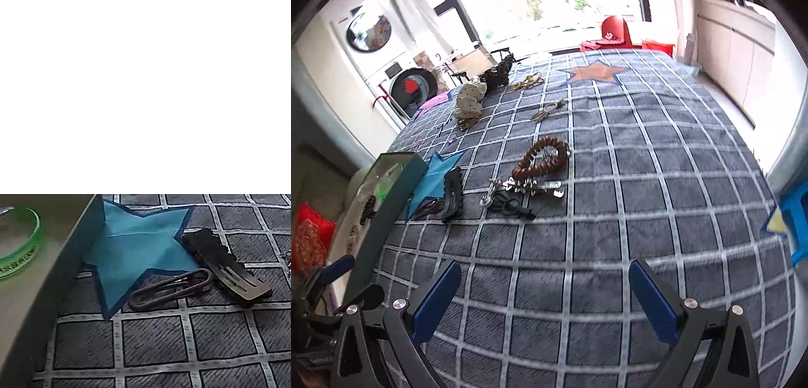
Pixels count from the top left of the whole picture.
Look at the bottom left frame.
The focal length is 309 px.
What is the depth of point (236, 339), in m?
0.190
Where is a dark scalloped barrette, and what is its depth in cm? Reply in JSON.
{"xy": [226, 269], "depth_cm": 22.0}
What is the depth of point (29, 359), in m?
0.158
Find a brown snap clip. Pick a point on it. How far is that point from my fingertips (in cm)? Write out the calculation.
Where the fingertips would meet: at (174, 385), depth ~ 13.1 cm
Brown snap clip: at (171, 289), depth ~ 21.1 cm
Ahead = object depth - fingertip depth = 21.1 - 13.1 = 8.0 cm
Right of the fingertips ~ -0.2 cm
Down from the fingertips ~ -4.6 cm
Straight-line distance = sqrt(ahead**2 + right**2 + down**2) = sqrt(8.0**2 + (-0.2)**2 + (-4.6)**2) = 9.2 cm
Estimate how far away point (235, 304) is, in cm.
20.7
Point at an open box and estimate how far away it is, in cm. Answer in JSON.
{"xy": [52, 274], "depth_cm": 17.3}
